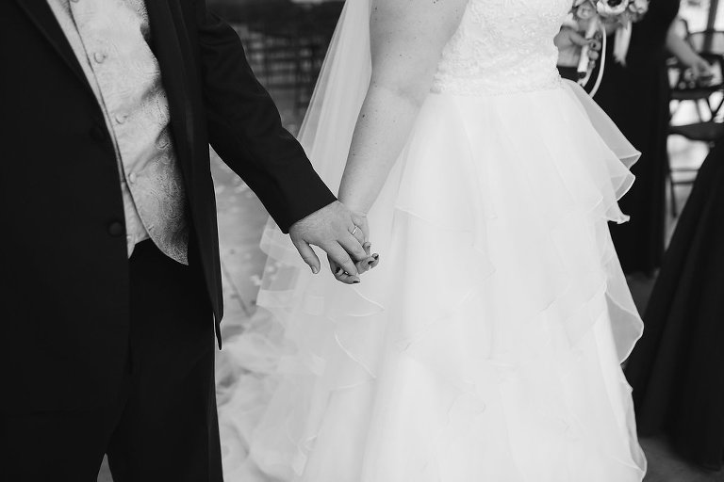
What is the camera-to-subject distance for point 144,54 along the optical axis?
4.11 feet

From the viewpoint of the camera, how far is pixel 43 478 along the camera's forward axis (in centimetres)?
133

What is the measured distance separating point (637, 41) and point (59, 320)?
3.11 meters

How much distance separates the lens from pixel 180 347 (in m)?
1.47

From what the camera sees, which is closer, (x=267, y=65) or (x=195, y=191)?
(x=195, y=191)

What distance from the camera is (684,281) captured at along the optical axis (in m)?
2.39

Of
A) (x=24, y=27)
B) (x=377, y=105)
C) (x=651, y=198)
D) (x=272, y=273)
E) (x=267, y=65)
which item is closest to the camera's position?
(x=24, y=27)

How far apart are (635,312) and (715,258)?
391 mm

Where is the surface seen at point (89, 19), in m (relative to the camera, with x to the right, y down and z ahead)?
(-0.45, -0.36, 1.15)

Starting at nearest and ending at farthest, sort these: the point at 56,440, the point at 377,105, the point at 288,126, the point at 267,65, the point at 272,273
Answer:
the point at 56,440 → the point at 377,105 → the point at 272,273 → the point at 288,126 → the point at 267,65

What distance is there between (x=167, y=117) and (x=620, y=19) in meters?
1.86

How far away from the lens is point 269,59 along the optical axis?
10.3 m

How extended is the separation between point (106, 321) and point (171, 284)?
0.68 feet

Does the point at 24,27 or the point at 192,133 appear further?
the point at 192,133

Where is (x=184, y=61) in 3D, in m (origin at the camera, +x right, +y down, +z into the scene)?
(-0.34, -0.34, 1.34)

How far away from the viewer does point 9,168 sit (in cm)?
113

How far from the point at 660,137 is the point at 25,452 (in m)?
3.38

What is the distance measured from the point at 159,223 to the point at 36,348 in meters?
0.31

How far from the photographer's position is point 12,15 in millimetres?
1073

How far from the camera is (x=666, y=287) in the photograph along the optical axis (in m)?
2.48

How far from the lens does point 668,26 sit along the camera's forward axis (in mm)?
3416

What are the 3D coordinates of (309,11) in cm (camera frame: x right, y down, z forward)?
(-73, -322, 991)

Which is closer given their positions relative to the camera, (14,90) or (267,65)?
(14,90)
